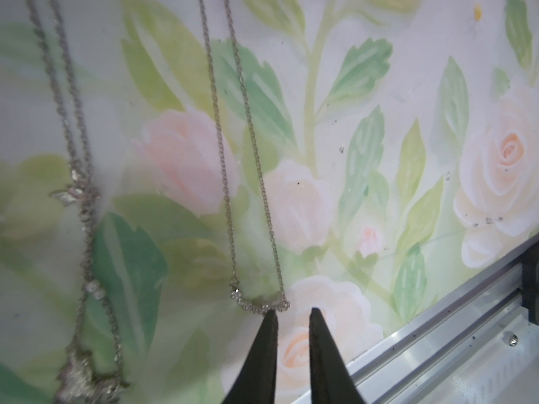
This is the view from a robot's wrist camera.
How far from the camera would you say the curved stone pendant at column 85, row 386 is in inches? About 3.3 inches from the camera.
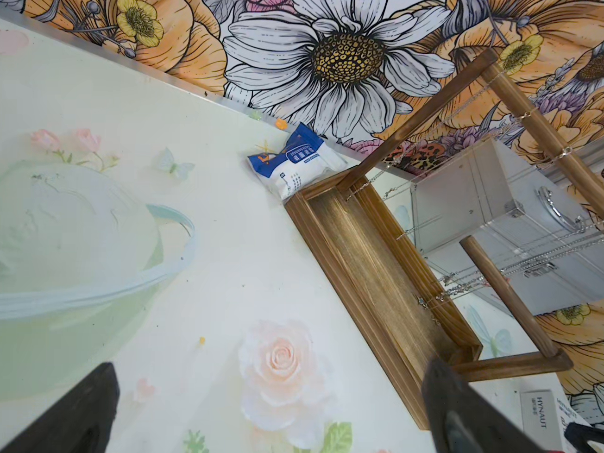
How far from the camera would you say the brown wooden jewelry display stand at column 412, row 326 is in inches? About 17.3 inches from the camera.
